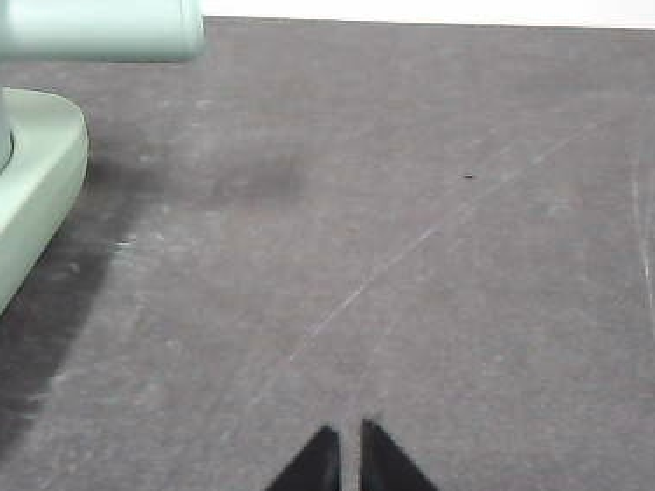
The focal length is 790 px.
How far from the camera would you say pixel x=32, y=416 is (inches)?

~11.2 inches

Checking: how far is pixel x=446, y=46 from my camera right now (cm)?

~63.8 centimeters

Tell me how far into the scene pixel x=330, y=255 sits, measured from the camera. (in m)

~0.377 meters

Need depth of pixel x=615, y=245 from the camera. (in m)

~0.387 meters

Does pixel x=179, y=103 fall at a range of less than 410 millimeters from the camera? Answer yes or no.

no

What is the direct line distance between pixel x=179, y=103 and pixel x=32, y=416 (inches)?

~11.5 inches

